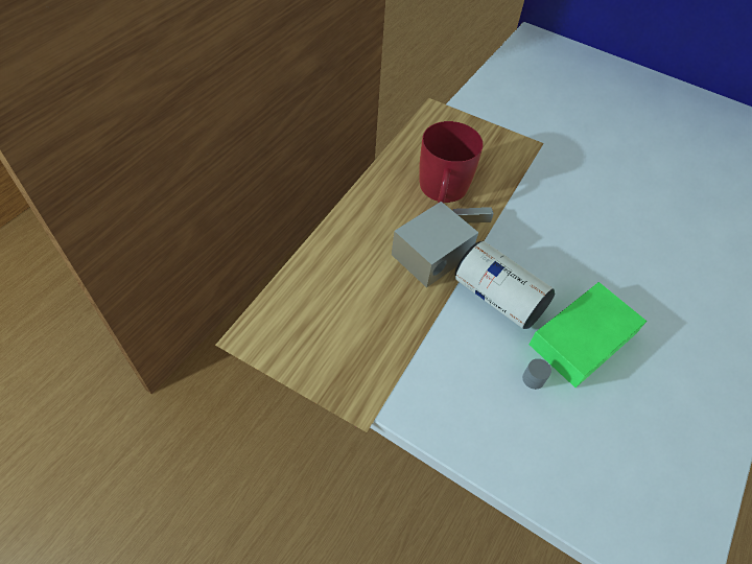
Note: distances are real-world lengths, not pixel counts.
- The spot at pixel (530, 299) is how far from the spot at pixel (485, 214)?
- About 189 mm.
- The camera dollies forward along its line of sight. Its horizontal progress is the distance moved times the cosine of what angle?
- About 54 deg.
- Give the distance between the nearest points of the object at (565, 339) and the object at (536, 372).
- About 18 mm.
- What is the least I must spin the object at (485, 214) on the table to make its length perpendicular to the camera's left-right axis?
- About 80 deg.
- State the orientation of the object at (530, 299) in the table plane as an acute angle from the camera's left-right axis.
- About 43 deg.
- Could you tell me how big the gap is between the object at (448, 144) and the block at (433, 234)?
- About 10 mm.
